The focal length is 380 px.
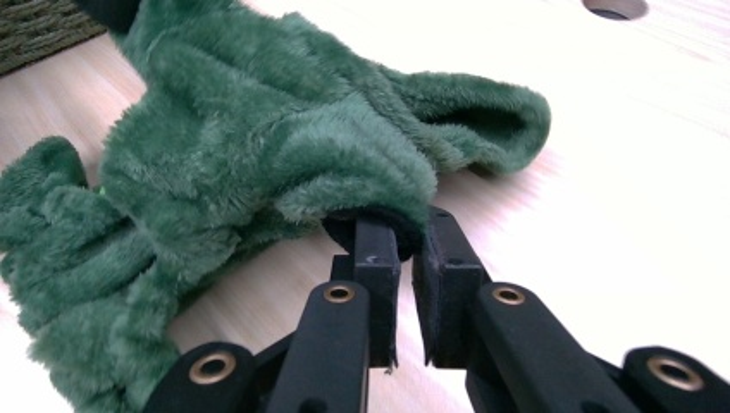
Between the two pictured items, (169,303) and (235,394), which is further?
(169,303)

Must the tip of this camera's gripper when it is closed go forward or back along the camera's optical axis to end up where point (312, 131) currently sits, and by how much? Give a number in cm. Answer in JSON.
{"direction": "back", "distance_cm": 2.0}

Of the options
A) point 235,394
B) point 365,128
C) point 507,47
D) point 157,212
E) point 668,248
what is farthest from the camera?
point 507,47

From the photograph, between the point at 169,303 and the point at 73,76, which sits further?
the point at 73,76

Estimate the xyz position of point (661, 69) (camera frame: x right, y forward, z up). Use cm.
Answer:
(20.4, 25.4, 9.4)

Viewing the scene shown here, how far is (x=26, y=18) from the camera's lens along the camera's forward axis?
27.3 cm

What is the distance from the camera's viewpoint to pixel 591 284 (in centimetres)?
17.6

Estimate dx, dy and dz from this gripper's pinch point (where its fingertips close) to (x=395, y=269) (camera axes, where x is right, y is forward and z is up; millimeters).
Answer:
(-3, -40, -6)

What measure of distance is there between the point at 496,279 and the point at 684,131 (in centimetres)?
15.8

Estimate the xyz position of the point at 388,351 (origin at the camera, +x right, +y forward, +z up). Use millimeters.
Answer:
(5, 75, -29)

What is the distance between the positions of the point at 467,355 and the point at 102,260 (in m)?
0.14

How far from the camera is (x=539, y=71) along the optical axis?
0.26 metres

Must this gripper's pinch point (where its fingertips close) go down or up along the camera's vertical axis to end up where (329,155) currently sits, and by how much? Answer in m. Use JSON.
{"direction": "up", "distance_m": 0.019}

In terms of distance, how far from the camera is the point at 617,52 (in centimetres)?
26.7

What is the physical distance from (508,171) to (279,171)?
14.4cm

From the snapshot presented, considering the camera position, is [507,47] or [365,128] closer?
[365,128]

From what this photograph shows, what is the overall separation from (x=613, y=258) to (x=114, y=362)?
21.4 cm

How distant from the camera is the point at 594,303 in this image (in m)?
0.17

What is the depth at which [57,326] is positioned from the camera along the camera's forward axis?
128 mm

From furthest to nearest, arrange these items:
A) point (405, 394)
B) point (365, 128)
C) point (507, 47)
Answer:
1. point (507, 47)
2. point (405, 394)
3. point (365, 128)

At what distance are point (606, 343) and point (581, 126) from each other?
132 mm

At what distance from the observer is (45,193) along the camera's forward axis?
0.17 m

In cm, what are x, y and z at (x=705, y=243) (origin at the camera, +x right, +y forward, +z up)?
(16.8, 18.3, -1.8)

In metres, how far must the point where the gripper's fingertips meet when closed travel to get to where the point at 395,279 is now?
0.04

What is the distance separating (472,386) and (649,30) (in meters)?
0.33

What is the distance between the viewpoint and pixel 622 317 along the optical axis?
0.547 ft

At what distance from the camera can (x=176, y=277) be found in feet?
0.44
